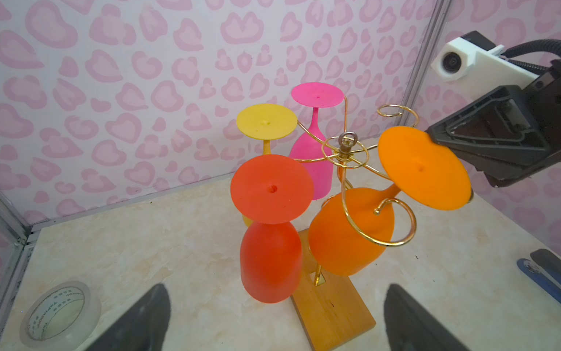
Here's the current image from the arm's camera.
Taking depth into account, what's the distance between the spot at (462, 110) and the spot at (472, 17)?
~67.6 centimeters

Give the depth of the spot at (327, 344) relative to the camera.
Close to 42.7 centimeters.

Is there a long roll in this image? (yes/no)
no

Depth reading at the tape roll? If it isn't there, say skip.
Somewhere near 45.6 centimeters.

